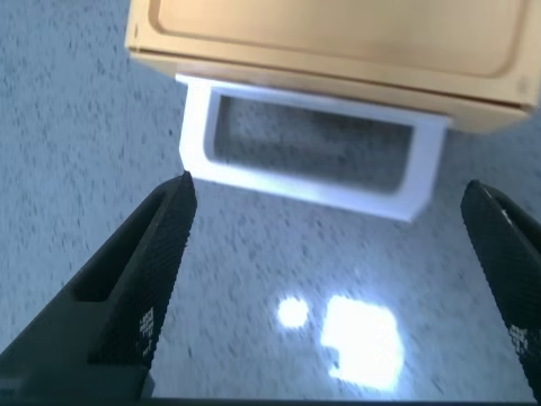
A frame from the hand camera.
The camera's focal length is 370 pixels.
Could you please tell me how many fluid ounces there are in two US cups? There are 16 US fluid ounces in two US cups.
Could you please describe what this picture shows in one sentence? A black two-fingered gripper is held over a shiny speckled grey surface, facing a tan box-like object with a pale, rectangular loop handle.
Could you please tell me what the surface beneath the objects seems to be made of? It seems to be made of a speckled stone or stone-like material with a glossy finish.
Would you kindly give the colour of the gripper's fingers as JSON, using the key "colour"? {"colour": "black"}
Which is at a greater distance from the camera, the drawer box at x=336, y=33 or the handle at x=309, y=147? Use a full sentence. Depth comparison of the drawer box at x=336, y=33 and the handle at x=309, y=147: the farther is the handle.
